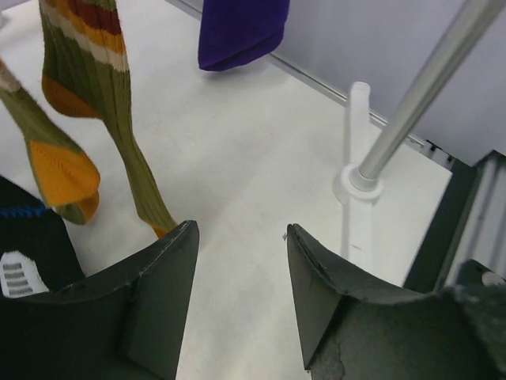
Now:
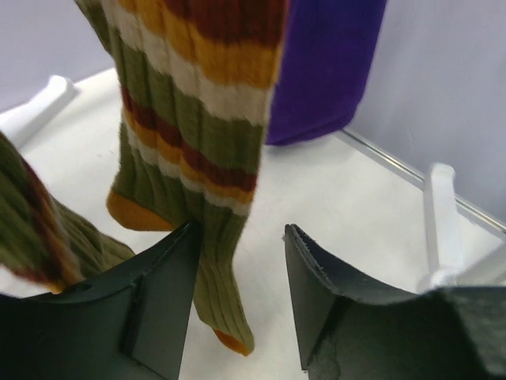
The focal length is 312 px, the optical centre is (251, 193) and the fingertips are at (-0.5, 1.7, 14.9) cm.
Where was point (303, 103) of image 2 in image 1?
[233, 23]
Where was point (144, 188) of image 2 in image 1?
[64, 67]
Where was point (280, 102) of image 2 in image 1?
[209, 23]
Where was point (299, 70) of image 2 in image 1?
out of view
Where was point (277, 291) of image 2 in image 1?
[215, 190]
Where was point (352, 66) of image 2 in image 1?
out of view
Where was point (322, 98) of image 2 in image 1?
[250, 18]
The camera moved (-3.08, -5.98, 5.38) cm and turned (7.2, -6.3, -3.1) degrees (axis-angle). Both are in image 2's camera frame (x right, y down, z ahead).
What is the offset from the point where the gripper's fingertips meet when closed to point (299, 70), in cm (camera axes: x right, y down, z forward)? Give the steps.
Match in image 1: out of view, so can't triangulate
Depth by eye ≈ 33.0 cm
Right of the camera = (x − centre x) × depth ÷ focal length = (299 − 251) × 33.0 ÷ 312 = 5.1 cm
Down from the camera = (y − centre y) × depth ÷ focal length = (70 − 193) × 33.0 ÷ 312 = -13.0 cm
From the fingertips = (right, down, depth) − fingertips = (5.1, -13.0, 33.0) − (-0.5, 1.7, 14.9) = (5.6, -14.7, 18.1) cm
Would the fingertips close on that exact spot? no
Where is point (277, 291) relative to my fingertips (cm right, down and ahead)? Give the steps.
Match in image 1: (215, 190)
Lens distortion: small
Without the rotation = (215, 190) rotated by (-7.2, 6.3, 3.1) degrees = (249, 228)
Shift in y = 228 − 291 = -63 px
Pixels from centre = 228 − 193 = 35 px
Depth = (focal length × move down − pixels from centre × move ahead) ÷ shift = (312 × (-5.98) − 35 × 5.38) ÷ (-63) = (-1865.76 − 188.3) ÷ (-63) = -2054.06 ÷ (-63) = 32.6 cm
Right of the camera = (x − centre x) × depth ÷ focal length = (277 − 251) × 32.6 ÷ 312 = 2.7 cm
Down from the camera = (y − centre y) × depth ÷ focal length = (291 − 193) × 32.6 ÷ 312 = 10.2 cm
From the fingertips = (right, down, depth) − fingertips = (2.7, 10.2, 32.6) − (-0.5, 1.7, 14.9) = (3.2, 8.5, 17.7) cm
Would the fingertips close on that exact spot? no
